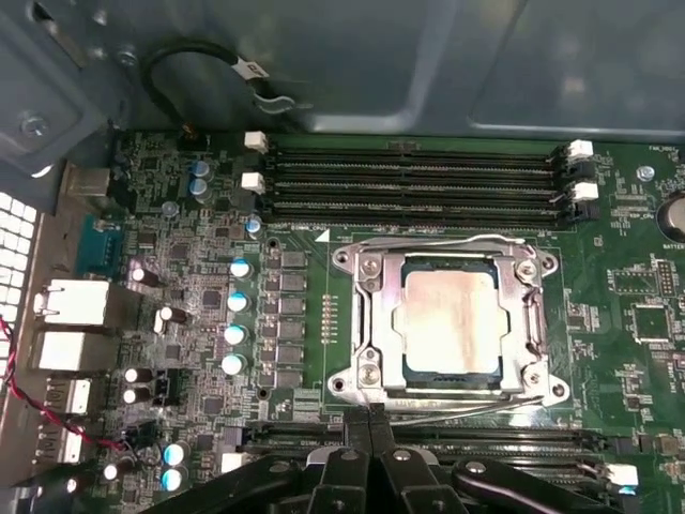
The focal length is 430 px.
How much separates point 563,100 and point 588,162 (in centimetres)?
2.9

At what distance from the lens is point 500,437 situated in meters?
0.174

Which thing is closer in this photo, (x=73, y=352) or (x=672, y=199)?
(x=73, y=352)

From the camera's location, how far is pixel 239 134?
209 millimetres

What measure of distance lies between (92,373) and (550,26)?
21.3 centimetres

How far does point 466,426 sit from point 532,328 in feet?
0.166

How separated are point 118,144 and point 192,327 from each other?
9.8cm

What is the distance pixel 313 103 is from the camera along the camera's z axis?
0.633 feet

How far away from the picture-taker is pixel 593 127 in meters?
0.201

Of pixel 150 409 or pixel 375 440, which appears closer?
pixel 375 440

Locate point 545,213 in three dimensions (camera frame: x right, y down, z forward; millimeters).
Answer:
(95, -22, 196)

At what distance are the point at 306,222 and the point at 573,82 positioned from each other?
0.125m

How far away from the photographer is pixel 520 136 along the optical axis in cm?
20.7

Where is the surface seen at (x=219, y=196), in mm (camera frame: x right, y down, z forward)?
(-57, -31, 201)

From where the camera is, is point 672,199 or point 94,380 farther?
point 672,199

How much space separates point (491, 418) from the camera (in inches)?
6.94

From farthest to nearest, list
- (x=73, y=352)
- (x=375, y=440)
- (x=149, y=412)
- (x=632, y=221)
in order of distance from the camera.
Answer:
1. (x=632, y=221)
2. (x=149, y=412)
3. (x=73, y=352)
4. (x=375, y=440)

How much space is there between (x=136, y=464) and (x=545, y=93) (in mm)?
230

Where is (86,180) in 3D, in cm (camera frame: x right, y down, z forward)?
(-10.6, -3.4, 17.5)

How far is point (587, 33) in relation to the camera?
0.144 m

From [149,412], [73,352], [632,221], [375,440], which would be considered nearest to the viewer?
[375,440]

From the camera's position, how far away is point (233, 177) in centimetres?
20.3

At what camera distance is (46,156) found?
0.493 feet
